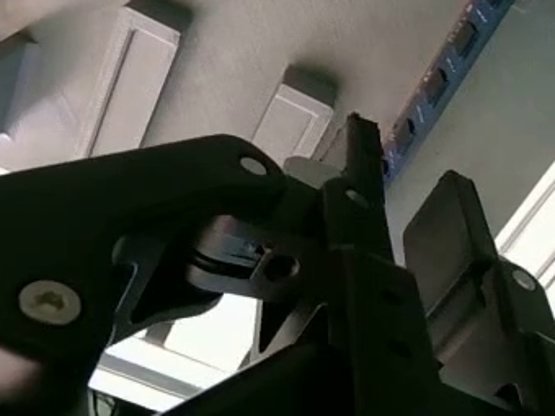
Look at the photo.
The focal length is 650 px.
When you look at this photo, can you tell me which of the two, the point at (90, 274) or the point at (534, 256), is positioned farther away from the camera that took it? the point at (534, 256)
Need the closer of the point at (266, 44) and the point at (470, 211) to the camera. the point at (470, 211)
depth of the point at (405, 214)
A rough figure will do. around 22 cm
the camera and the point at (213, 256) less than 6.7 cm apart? no
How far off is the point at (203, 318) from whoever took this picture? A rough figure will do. around 26 cm
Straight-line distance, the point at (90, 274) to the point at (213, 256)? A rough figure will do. around 3 cm
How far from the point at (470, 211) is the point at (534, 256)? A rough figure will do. around 10 cm
